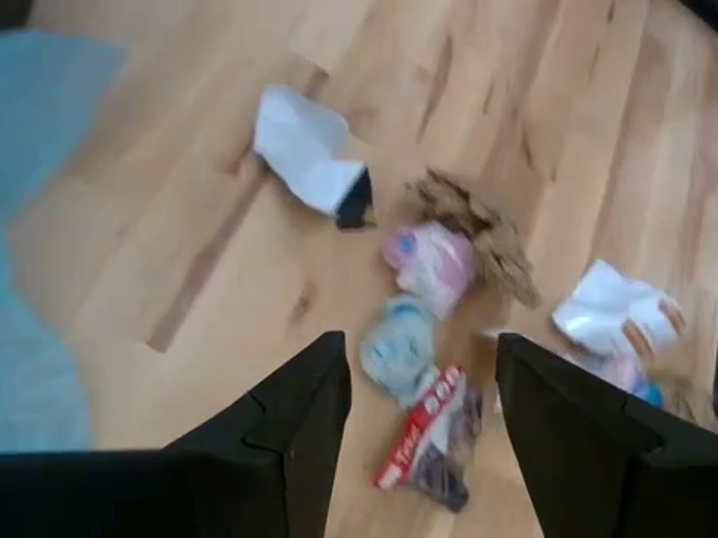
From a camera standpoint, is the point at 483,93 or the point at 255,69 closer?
the point at 255,69

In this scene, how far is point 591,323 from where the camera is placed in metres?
0.319

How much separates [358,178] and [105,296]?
0.457 feet

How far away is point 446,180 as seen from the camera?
298mm

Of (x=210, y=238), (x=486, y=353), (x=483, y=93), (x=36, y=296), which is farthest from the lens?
(x=483, y=93)

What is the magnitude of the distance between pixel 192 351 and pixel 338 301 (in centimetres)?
8.2

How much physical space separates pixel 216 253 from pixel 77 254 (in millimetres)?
64

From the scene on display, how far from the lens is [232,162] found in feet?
0.901

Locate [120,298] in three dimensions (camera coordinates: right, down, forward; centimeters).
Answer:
(-11.5, 1.4, 23.8)

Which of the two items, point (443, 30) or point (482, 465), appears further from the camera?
point (443, 30)

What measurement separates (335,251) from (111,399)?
0.135m

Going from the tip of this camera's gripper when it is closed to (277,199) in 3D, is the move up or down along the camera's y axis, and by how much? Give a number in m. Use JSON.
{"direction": "up", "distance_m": 0.060}

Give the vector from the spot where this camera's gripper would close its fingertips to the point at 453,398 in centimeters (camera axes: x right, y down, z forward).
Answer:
(3.9, 5.3, 16.4)

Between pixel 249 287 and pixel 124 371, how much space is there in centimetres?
7.1

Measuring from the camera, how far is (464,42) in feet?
1.182

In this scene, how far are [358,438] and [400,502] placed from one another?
0.042m

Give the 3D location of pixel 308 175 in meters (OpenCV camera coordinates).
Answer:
(-0.027, -0.051, 0.267)

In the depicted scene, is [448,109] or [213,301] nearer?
[213,301]

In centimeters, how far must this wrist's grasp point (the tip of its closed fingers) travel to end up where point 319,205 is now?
16.8

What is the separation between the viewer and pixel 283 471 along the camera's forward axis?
0.198ft

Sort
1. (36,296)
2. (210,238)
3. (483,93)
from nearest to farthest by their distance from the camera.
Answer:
(36,296) < (210,238) < (483,93)

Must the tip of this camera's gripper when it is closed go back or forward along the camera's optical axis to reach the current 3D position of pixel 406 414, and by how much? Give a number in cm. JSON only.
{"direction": "forward", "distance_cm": 16.1}

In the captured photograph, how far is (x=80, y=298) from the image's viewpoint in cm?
23.2

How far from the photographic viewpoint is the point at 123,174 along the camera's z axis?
25.3cm

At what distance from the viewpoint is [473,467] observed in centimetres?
27.9

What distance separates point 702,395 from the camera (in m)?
0.315

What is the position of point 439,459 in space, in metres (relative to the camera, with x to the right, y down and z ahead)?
(0.044, 0.105, 0.264)
